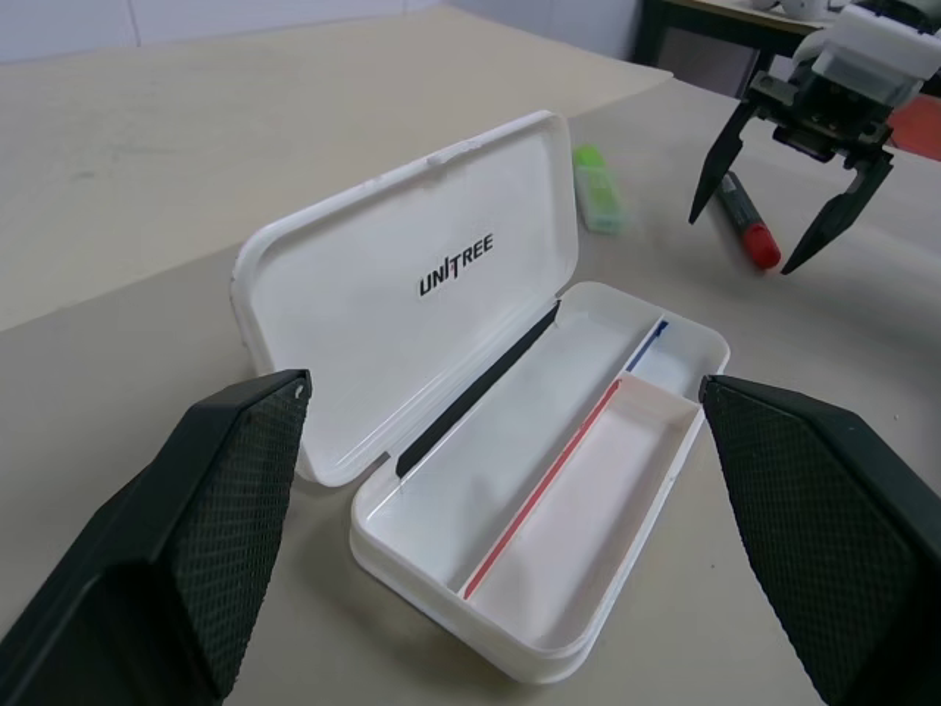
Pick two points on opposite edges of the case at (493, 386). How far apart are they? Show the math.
Actual size: about 12.5 cm
Edge pixels: (350, 190), (629, 571)
Size in the image = sqrt((629 - 350)^2 + (571 - 190)^2) = 472 px
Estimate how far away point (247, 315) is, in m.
0.114
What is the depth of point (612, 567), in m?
0.168
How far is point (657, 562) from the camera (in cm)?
17.9
